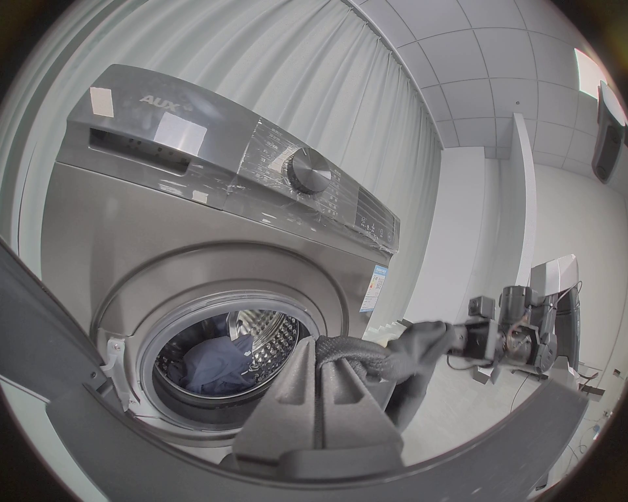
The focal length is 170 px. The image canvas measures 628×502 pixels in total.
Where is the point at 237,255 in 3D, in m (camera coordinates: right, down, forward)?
(-0.090, 0.006, 0.189)

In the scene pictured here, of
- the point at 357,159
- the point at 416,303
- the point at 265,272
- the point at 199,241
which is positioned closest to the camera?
the point at 199,241

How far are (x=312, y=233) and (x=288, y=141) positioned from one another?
12.4 centimetres

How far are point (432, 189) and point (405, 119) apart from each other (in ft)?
3.535

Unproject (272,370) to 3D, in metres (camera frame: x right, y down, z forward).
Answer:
(-0.105, 0.307, 0.374)

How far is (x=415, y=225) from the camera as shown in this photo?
1730 mm

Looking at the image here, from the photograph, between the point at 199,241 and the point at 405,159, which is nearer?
the point at 199,241

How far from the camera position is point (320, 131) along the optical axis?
2.719 feet

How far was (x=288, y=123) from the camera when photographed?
73.0 cm

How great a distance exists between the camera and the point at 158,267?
0.137 meters

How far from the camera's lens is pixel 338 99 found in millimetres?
841

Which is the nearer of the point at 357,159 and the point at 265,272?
the point at 265,272

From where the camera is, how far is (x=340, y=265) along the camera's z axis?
0.921 ft

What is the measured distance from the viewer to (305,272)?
25.4 centimetres

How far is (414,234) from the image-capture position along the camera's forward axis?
5.740 feet

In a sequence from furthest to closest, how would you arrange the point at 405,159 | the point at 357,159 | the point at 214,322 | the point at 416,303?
the point at 416,303 > the point at 405,159 > the point at 357,159 > the point at 214,322

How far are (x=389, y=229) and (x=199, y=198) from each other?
13.29 inches

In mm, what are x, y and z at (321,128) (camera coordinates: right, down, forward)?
(43, -688, 830)

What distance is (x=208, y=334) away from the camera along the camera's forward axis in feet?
1.434

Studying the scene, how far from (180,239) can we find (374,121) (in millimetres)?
1430

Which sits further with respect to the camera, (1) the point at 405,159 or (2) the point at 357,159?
(1) the point at 405,159

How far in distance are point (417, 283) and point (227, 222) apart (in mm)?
2504

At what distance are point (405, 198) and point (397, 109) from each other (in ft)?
2.830
